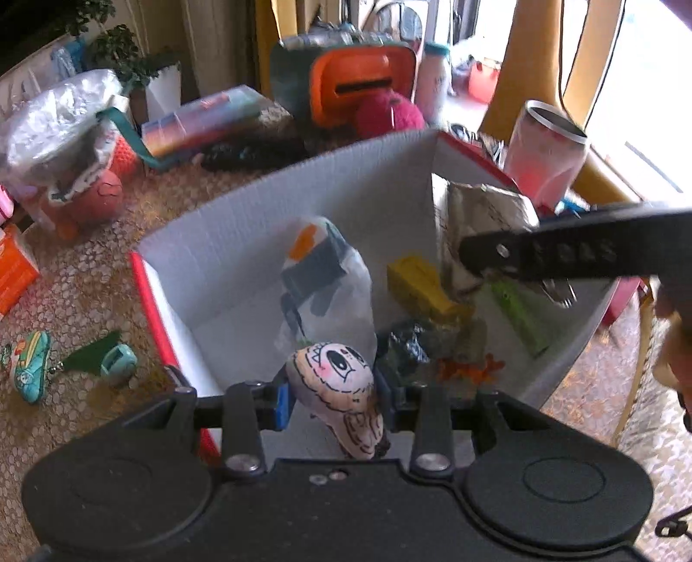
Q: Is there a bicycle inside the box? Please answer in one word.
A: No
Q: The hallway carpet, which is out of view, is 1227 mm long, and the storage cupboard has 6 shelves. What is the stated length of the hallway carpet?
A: 1227 mm
Q: From where the camera sits, does the white pouch at (325, 277) lie nearer than point (158, 148)? True or false?
A: true
Q: Depth to point (308, 111), please.
A: approximately 39 cm
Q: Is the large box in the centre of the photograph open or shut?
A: Open
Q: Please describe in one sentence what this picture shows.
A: A black gripper holds a small object with a cartoon face over a box containing assorted items, on a patterned surface with various other objects around it.
Q: how far the small plush face toy at (335, 400) from the white pouch at (325, 277)
A: approximately 11 cm
Q: What depth would a depth sensor at the camera report for the yellow block at (418, 285)?
A: approximately 24 cm
